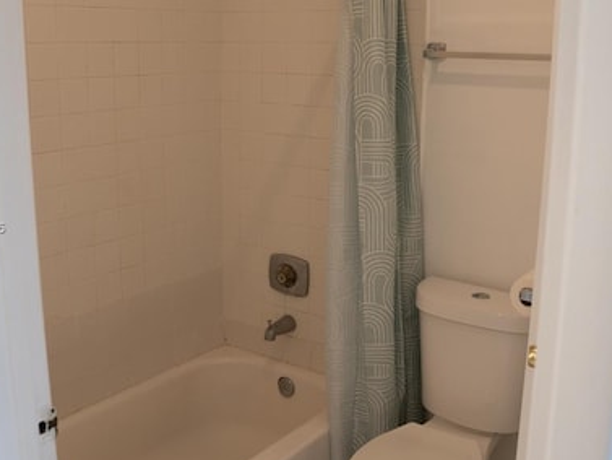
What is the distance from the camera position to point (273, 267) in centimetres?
274

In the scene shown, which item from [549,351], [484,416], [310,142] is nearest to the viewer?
[549,351]

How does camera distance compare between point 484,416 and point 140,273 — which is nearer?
point 484,416

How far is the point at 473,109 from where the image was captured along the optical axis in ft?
7.15

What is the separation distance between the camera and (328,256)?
2.25m

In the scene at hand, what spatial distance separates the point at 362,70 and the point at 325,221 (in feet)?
2.12

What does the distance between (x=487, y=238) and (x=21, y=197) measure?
1441 mm

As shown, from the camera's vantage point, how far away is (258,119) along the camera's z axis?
265cm

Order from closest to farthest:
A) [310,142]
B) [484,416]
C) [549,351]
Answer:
[549,351] < [484,416] < [310,142]

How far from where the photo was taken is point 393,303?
89.3 inches

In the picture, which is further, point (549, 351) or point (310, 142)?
point (310, 142)

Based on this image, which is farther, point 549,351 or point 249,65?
point 249,65

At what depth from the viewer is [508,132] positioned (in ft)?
6.99

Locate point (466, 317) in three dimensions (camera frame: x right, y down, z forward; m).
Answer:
(0.44, 0.24, 2.08)

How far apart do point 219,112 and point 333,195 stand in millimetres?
725

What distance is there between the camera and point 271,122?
262 cm

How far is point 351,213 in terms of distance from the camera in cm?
223

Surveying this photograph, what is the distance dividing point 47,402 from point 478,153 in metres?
1.40

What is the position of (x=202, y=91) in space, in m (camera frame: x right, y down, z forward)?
(-0.36, -0.48, 2.64)

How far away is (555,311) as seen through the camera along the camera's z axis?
0.66 metres

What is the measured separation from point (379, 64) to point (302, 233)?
2.50ft

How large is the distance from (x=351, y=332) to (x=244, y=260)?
69 centimetres

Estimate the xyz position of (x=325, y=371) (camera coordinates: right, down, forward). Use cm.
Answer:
(7, 47, 255)
